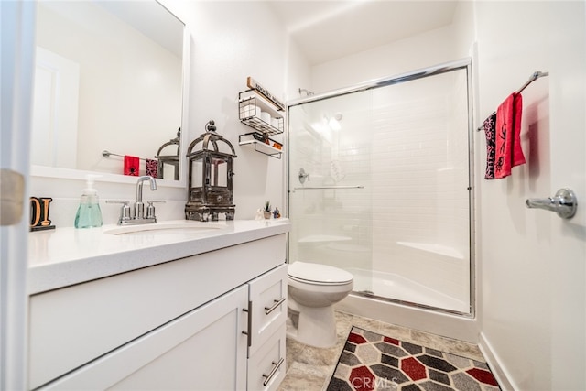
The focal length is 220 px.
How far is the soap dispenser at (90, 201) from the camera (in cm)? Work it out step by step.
Edge pixels: (88, 175), (88, 228)
Real size ≈ 18.4 cm
Size in pixels = 228 − 175 = 53 px
Depth = focal length × real size ÷ size in pixels = 220 × 18.4 ÷ 53 = 76.4 cm
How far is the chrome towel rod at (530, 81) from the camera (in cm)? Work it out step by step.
Edge pixels: (477, 128), (544, 71)
Real size ≈ 30.3 cm
Size in pixels = √((544 − 477)² + (128 − 71)²) = 88 px
Depth = focal length × real size ÷ size in pixels = 220 × 30.3 ÷ 88 = 75.8 cm
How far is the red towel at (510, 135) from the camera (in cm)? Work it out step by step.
Edge pixels: (511, 93), (509, 175)
Real size ≈ 34.2 cm
Size in pixels = √((511 − 509)² + (175 − 93)²) = 82 px
Depth = focal length × real size ÷ size in pixels = 220 × 34.2 ÷ 82 = 91.8 cm
